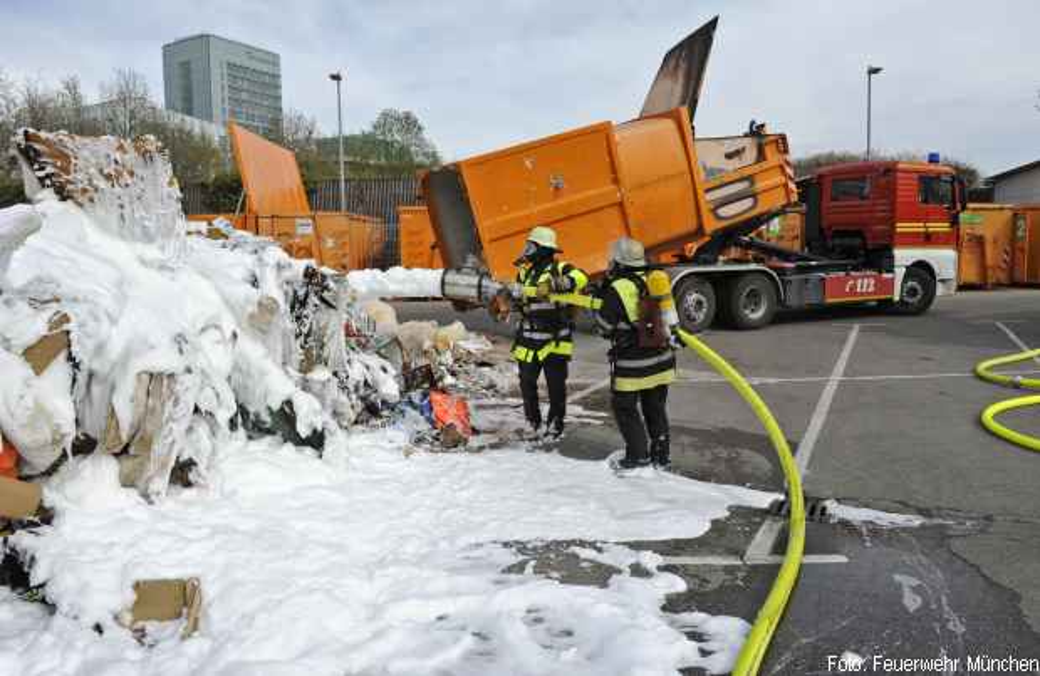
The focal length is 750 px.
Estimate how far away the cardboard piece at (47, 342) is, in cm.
331.8
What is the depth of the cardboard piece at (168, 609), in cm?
275.2
